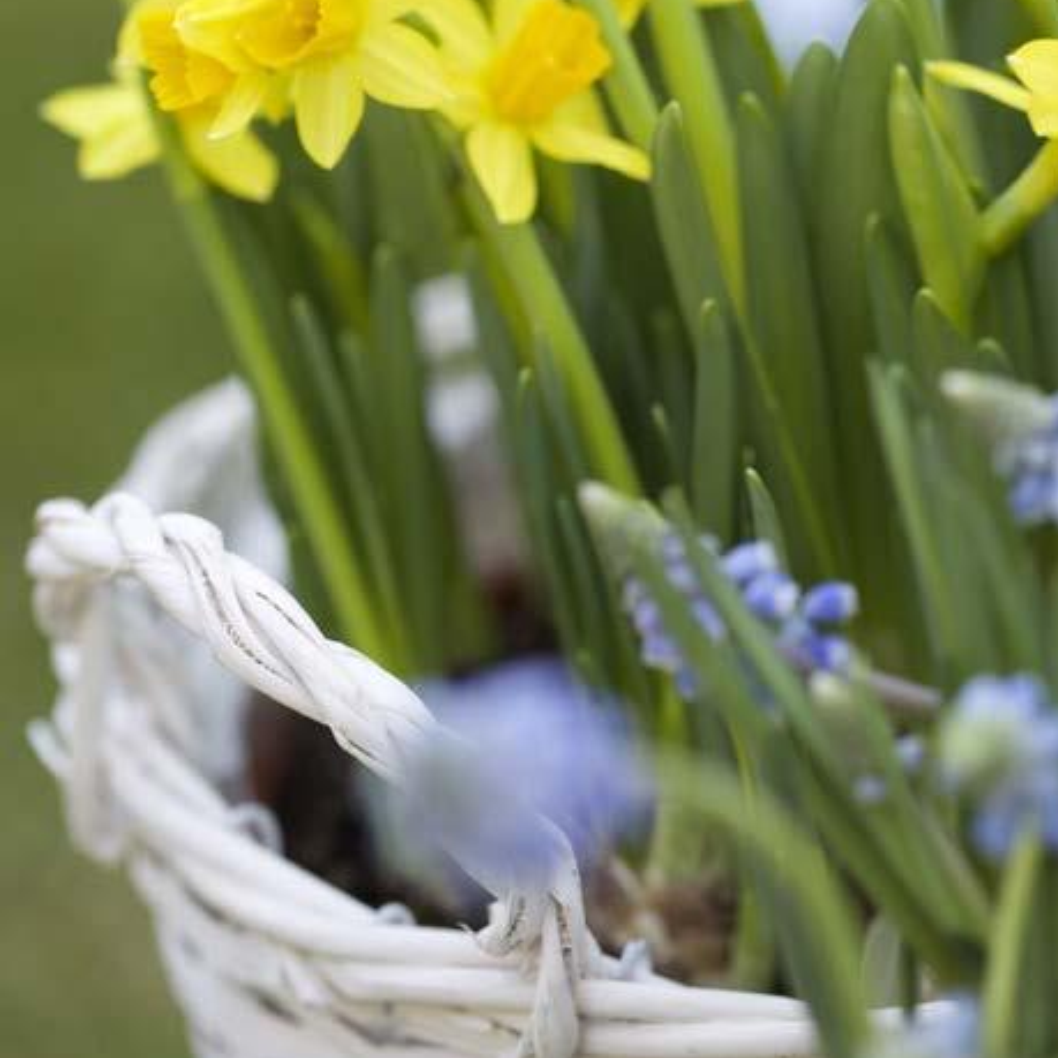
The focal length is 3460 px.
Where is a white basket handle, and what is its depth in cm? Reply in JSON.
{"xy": [291, 681], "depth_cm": 62.1}
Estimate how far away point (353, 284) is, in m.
0.804
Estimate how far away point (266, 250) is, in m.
0.789
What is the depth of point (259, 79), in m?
0.684
